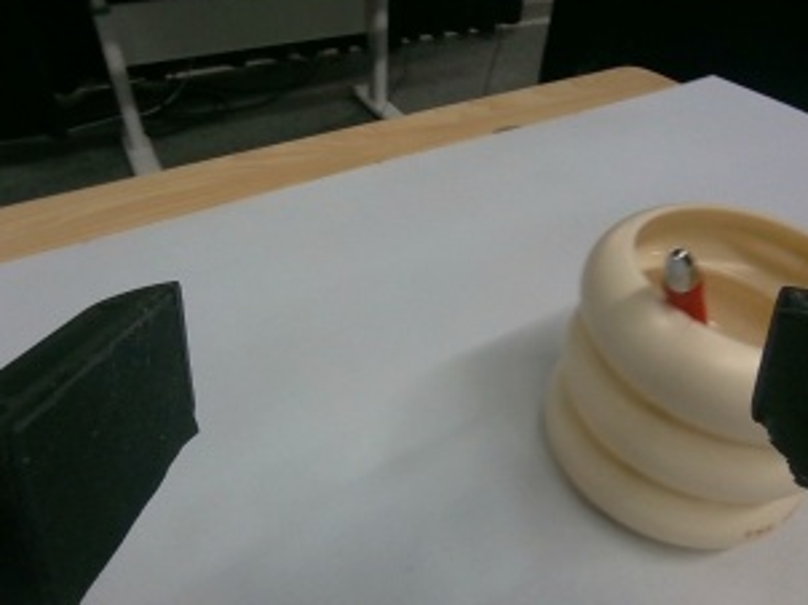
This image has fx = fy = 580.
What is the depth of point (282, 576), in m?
0.21
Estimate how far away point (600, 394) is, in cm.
20.0
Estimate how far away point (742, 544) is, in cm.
22.5
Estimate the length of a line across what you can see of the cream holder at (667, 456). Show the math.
Physical size ≈ 12.9 cm
Edge pixels: (622, 520), (774, 219)
Size in the image = sqrt((774 - 622)^2 + (520 - 219)^2) = 337 px
